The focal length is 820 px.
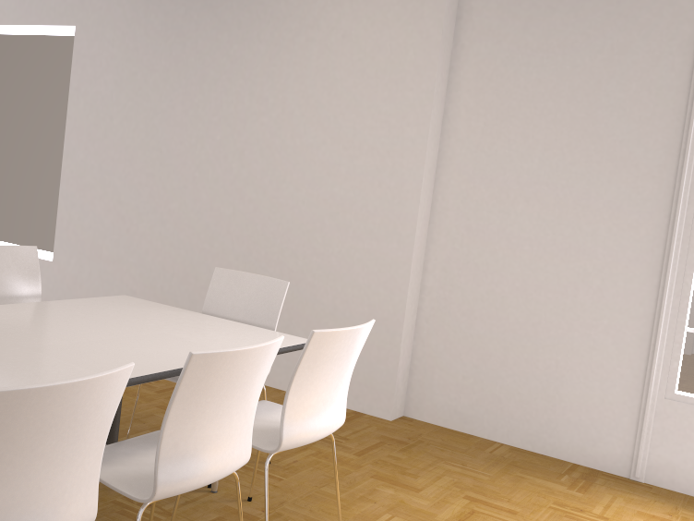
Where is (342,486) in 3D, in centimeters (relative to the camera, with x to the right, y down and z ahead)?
(-2, 109, 399)

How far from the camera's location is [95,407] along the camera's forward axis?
2.02 m

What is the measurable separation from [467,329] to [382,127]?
1.38 metres

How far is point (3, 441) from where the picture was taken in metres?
1.81

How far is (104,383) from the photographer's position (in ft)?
6.55

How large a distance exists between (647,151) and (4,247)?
11.5ft

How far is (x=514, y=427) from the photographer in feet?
16.5

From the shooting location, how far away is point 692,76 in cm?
448

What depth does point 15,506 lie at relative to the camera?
1.91 metres

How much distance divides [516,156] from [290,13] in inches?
72.6

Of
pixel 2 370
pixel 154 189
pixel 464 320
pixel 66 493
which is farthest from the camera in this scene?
pixel 154 189

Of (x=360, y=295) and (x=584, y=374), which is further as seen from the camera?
(x=360, y=295)

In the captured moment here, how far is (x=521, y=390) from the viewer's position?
499 centimetres

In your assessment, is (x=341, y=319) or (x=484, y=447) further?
(x=341, y=319)

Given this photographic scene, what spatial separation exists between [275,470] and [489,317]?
1.73 m

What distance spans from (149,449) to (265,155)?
3181mm

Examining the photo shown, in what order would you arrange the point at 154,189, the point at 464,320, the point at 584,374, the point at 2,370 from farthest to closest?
1. the point at 154,189
2. the point at 464,320
3. the point at 584,374
4. the point at 2,370

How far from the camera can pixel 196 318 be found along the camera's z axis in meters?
3.94

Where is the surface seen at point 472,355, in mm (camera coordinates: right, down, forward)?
(778, 589, 5138)

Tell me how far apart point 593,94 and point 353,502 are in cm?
267

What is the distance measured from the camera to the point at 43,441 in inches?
75.1

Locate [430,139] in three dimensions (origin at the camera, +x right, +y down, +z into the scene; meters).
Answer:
(0.52, -0.75, 5.09)

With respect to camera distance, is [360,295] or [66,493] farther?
[360,295]
